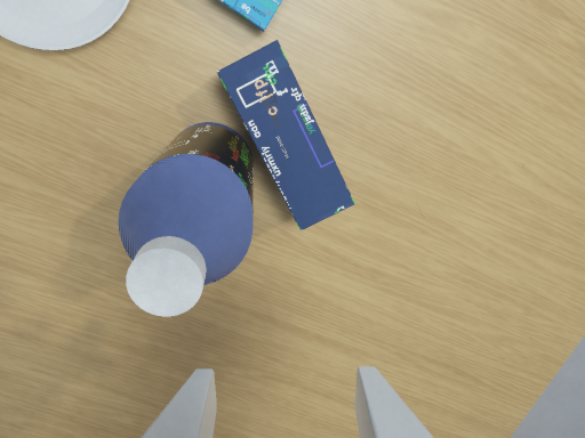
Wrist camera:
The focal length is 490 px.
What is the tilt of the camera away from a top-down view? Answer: 19 deg
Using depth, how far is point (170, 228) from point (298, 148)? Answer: 0.134 m
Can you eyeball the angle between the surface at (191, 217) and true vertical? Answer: 27 deg
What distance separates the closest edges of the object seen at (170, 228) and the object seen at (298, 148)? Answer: 0.011 m
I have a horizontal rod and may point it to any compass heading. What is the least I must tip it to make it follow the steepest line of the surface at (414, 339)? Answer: 0 deg
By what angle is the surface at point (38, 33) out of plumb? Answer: 63 deg
